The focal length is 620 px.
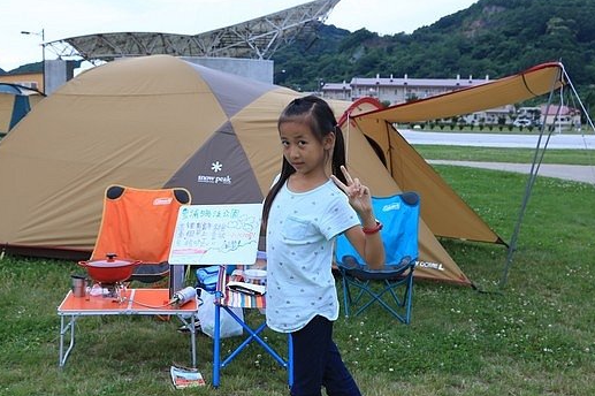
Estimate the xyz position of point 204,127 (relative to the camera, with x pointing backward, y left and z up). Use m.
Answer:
(-5.67, 0.86, 0.65)

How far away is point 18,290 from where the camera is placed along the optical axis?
4852mm

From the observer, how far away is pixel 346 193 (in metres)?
2.22

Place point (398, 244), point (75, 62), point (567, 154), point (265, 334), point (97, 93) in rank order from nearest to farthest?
point (265, 334), point (398, 244), point (97, 93), point (567, 154), point (75, 62)

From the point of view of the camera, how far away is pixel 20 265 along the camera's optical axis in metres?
5.42

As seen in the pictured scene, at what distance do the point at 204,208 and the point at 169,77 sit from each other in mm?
2575

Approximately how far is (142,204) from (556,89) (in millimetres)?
3430

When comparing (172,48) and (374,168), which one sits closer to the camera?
(374,168)

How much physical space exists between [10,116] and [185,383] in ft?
75.0

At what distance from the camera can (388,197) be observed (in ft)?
17.6

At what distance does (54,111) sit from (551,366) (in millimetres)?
4902

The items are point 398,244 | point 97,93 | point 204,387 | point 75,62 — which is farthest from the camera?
point 75,62

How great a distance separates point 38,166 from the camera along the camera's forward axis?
573 centimetres

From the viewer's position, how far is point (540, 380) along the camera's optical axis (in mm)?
3682

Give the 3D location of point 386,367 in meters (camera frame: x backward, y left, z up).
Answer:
(-3.75, -0.53, -1.02)

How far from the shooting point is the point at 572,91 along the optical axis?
4710 mm

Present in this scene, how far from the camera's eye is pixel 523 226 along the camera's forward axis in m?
8.32

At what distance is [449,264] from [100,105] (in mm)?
3595

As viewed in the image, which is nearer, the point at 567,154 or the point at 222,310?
the point at 222,310

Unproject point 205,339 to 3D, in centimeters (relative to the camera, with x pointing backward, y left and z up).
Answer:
(-410, 61, -94)

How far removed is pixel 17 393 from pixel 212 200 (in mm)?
2575

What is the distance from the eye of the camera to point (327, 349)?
95.4 inches

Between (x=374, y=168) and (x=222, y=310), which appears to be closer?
(x=222, y=310)
